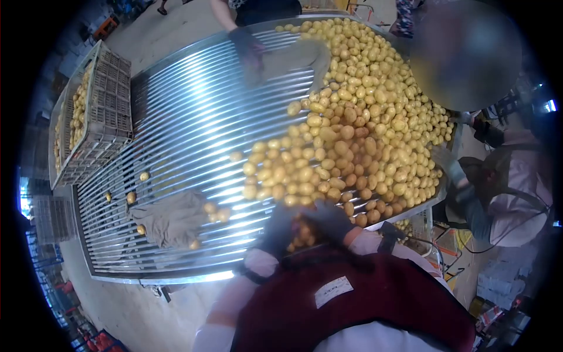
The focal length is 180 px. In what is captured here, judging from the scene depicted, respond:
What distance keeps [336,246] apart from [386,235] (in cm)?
13.0

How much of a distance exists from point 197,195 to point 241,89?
0.412 meters

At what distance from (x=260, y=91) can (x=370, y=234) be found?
0.578 metres

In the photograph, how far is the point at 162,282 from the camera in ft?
1.527

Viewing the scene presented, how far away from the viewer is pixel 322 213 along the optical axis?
0.457m

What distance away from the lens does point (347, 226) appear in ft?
1.382

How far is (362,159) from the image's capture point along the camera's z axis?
54.8 cm

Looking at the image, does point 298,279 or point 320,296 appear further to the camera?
point 298,279

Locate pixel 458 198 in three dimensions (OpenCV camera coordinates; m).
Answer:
(0.621, 0.068, 0.450)

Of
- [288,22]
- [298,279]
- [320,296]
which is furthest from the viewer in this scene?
[288,22]

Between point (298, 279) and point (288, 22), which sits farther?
point (288, 22)

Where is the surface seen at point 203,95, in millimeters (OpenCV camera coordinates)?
(-344, -330, 586)

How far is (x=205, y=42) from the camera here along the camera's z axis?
564 millimetres

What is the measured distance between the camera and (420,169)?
1.807 ft

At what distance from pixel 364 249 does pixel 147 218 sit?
752 mm

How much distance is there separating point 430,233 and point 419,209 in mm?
437

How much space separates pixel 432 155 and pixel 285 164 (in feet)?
1.912

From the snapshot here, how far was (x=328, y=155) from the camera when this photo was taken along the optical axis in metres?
0.552

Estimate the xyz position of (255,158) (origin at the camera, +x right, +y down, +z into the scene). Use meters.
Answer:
(-0.112, -0.068, 0.545)

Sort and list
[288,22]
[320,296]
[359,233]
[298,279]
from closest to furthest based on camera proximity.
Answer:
[320,296] → [298,279] → [359,233] → [288,22]

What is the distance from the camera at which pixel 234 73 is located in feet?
1.945

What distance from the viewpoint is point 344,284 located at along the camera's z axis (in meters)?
0.241
